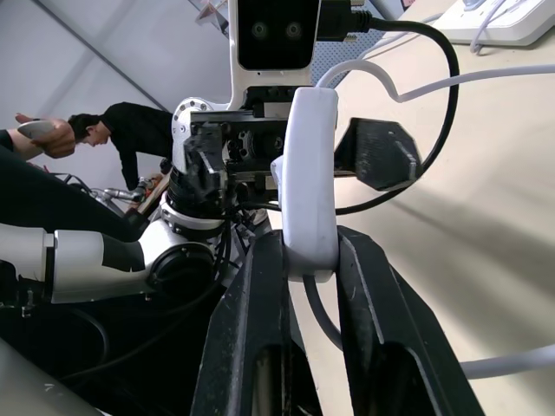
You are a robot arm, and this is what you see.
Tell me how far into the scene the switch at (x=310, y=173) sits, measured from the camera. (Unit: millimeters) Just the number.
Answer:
92
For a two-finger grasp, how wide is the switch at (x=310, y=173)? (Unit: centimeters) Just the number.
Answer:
1.4
